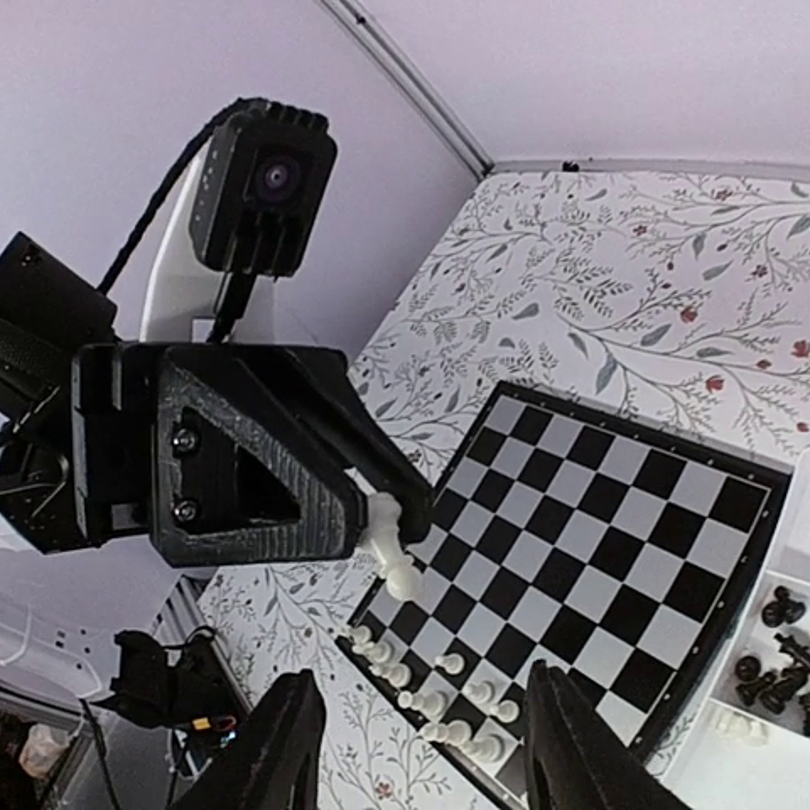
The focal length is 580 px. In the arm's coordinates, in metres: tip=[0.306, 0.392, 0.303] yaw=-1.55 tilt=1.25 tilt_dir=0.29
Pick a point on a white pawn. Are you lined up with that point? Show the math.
White pawn: pixel (451, 662)
Spot straight below the gripper: (726, 737)
Gap right in the image ≈ -0.179 m
Gap up in the image ≈ 0.092 m
Image right, in the arm's axes = (cos(yaw), sin(yaw)) = (cos(-1.55), sin(-1.55)) = (0.021, -1.000)
Image up, in the arm's axes = (-sin(yaw), cos(yaw)) = (1.000, 0.021)
Move = gap right × image right + gap up × image up = -0.179 × (0.021, -1.000) + 0.092 × (1.000, 0.021) = (0.088, 0.181) m
Goal = tip + move = (0.306, 0.392) + (0.088, 0.181) = (0.394, 0.573) m
Distance to move = √(0.088² + 0.181²) = 0.201 m
Lined up (within 0.02 m)? 0.201 ≥ 0.02, so no
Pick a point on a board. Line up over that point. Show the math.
Board: pixel (594, 547)
Spot straight below the gripper: (726, 737)
Gap right in the image ≈ -0.059 m
Gap up in the image ≈ 0.148 m
Image right, in the arm's axes = (cos(yaw), sin(yaw)) = (cos(-1.55), sin(-1.55)) = (0.021, -1.000)
Image up, in the arm's axes = (-sin(yaw), cos(yaw)) = (1.000, 0.021)
Move = gap right × image right + gap up × image up = -0.059 × (0.021, -1.000) + 0.148 × (1.000, 0.021) = (0.147, 0.062) m
Goal = tip + move = (0.306, 0.392) + (0.147, 0.062) = (0.453, 0.454) m
Distance to move = √(0.147² + 0.062²) = 0.160 m
Already lined up (within 0.02 m)? 0.160 ≥ 0.02, so no
